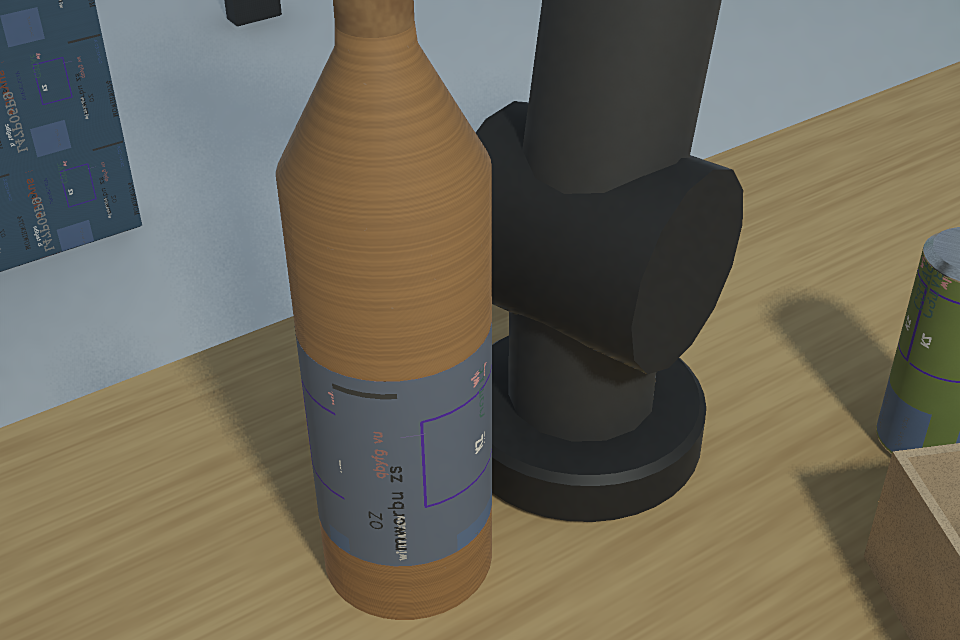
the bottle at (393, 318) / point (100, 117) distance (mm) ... 1619
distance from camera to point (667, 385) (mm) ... 679
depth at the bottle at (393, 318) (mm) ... 477
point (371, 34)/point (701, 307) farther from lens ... point (701, 307)
